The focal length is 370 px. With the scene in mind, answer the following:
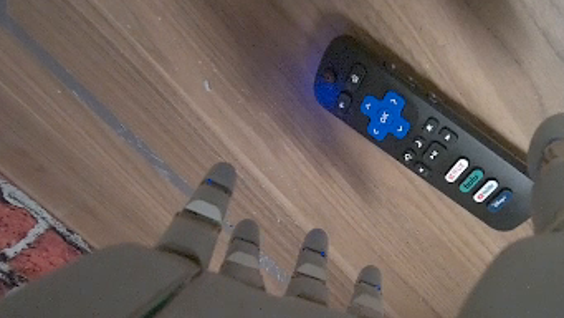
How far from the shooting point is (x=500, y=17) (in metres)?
0.16

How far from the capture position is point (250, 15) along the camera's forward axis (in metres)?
0.23

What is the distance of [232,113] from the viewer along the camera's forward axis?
280mm

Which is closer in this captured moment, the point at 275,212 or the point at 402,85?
the point at 402,85

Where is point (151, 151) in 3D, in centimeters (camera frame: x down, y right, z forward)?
(-0.3, -10.7, 35.5)

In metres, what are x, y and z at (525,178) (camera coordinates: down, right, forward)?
(0.008, 0.127, 0.170)

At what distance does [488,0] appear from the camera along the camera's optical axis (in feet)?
0.52

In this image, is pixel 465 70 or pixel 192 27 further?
pixel 192 27

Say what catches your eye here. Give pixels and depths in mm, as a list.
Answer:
- black TV remote (425,154): 190 mm

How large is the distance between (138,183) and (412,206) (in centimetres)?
27.4

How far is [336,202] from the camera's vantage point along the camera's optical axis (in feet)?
0.90

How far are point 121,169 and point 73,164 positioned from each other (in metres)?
0.07

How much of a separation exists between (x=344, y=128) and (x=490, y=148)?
91mm

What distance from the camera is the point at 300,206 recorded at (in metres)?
0.30

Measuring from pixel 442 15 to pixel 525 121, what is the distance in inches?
2.58

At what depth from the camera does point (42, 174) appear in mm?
489

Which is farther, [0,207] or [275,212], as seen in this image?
[0,207]

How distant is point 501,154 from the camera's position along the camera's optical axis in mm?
173
